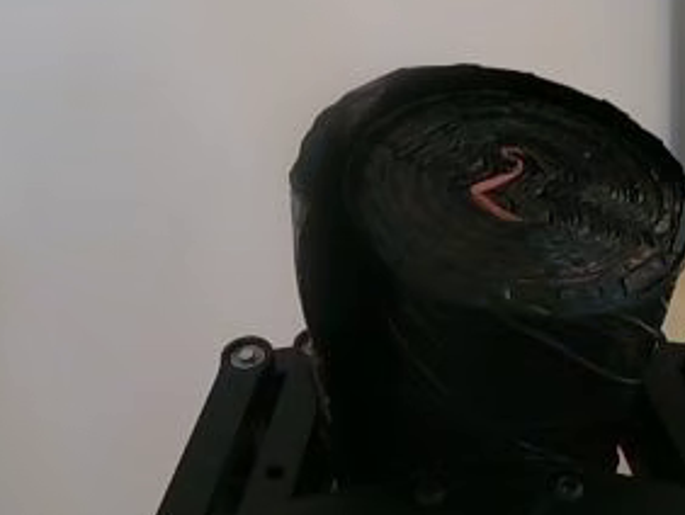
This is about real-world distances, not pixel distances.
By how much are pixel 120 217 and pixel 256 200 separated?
0.232 feet

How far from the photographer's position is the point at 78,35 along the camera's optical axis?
0.872 ft

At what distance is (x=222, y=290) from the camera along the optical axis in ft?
1.124

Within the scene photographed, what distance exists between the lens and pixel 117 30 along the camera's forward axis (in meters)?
0.278

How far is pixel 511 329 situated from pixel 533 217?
1.9 centimetres

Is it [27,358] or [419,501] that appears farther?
[27,358]

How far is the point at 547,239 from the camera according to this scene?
0.126m

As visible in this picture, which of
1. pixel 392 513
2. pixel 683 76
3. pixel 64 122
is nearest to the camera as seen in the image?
pixel 392 513

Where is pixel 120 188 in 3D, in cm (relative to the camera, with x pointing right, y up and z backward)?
(-6.5, 2.1, -29.0)

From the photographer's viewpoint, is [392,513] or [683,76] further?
[683,76]

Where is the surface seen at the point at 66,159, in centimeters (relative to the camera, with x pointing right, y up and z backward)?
(-7.5, 2.7, -27.0)

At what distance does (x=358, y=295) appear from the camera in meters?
0.128

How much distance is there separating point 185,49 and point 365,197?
0.193m

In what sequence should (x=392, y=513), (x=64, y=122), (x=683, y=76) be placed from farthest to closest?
(x=683, y=76) → (x=64, y=122) → (x=392, y=513)

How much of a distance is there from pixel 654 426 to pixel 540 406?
2.6cm

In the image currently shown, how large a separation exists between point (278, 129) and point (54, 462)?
0.139m

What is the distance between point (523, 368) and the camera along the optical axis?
0.400 ft

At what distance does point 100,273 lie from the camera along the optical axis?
28.9 centimetres

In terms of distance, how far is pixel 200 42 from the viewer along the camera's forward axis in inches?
12.19

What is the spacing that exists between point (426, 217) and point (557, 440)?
3.7cm

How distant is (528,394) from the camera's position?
0.412ft

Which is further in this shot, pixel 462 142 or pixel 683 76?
pixel 683 76

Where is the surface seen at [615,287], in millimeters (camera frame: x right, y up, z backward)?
(35, -4, -120)
